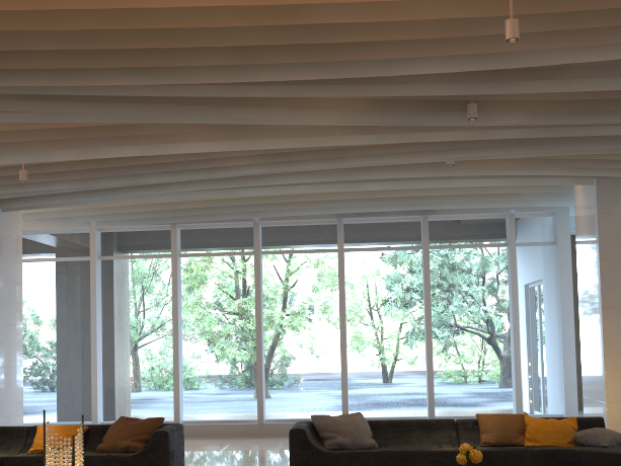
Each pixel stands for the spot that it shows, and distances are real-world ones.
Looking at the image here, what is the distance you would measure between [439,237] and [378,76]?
25.5 ft

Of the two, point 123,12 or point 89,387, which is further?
point 89,387

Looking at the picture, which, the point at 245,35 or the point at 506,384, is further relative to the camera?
the point at 506,384

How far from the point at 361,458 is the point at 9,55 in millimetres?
5509

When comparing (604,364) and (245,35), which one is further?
(604,364)

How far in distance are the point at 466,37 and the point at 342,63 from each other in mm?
917

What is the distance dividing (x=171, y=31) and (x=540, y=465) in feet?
19.7

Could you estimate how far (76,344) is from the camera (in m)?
15.0

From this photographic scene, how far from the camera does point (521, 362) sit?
47.5 ft

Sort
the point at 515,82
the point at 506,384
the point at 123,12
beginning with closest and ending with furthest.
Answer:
the point at 123,12
the point at 515,82
the point at 506,384

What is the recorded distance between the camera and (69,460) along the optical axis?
500 centimetres

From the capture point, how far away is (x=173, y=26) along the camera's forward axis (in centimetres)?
633

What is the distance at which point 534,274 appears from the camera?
577 inches

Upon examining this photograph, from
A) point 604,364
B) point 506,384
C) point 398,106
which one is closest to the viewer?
point 398,106

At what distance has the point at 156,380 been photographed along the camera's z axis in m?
14.8

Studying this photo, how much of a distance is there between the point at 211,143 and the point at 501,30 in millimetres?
3730

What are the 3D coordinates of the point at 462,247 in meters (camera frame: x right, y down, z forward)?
(2.47, 0.25, 14.71)

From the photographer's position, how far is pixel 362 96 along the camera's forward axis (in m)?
8.04

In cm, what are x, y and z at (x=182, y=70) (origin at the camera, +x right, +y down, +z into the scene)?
(-96, -122, 682)

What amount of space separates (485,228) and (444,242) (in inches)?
28.0

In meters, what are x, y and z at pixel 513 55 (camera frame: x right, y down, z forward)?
(1.48, -1.29, 6.69)

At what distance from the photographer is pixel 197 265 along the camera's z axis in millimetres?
14995

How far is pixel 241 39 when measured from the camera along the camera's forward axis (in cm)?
651
